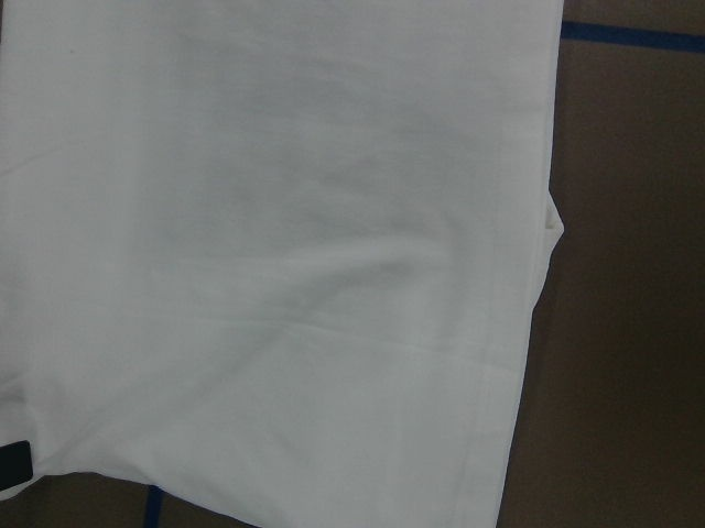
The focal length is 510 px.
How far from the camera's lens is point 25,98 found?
1.030ft

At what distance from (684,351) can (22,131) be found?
415 millimetres

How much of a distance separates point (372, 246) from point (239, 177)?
89 millimetres

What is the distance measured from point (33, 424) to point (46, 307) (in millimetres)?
69

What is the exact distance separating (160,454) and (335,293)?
5.65 inches

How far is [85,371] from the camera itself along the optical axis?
0.303 m

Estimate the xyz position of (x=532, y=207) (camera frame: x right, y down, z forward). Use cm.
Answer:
(10.1, -3.1, 28.7)

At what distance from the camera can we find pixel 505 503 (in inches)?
11.61

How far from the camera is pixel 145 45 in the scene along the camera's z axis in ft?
1.012

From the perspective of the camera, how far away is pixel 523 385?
29.4 cm

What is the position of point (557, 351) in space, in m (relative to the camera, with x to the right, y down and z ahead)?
(0.117, 0.051, 0.293)

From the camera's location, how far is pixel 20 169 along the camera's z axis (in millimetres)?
314

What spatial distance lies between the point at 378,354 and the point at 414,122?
0.136m

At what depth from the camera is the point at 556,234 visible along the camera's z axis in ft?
0.938

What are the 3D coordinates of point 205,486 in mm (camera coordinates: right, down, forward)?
(-89, 135, 305)

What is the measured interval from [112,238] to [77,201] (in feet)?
0.103

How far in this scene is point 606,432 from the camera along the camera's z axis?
291mm

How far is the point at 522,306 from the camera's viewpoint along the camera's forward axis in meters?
0.290
